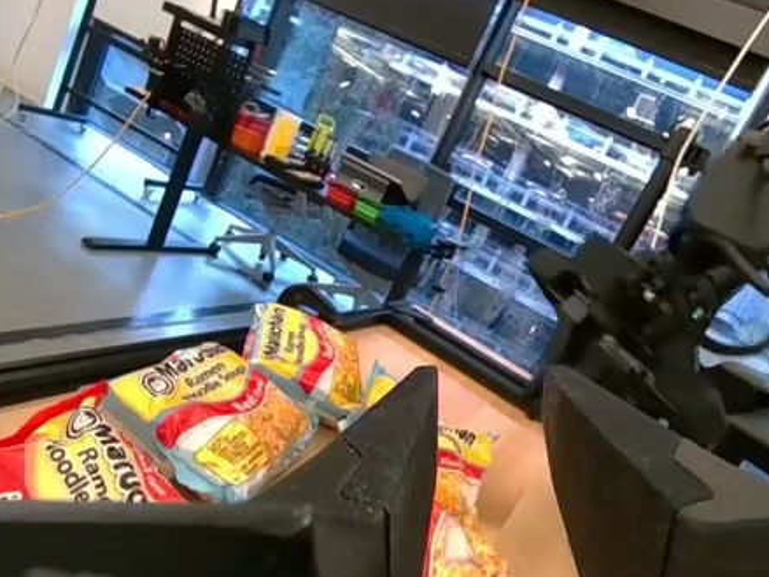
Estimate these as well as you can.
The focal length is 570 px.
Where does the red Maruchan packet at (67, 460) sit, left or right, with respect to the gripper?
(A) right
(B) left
(B)

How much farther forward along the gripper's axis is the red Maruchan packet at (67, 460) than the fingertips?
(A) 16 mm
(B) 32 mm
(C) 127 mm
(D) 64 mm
(C)

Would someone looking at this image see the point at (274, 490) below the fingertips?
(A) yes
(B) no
(A)

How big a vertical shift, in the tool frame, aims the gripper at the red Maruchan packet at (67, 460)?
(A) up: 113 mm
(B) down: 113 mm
(B)

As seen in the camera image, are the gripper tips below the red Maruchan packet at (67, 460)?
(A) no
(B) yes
(A)

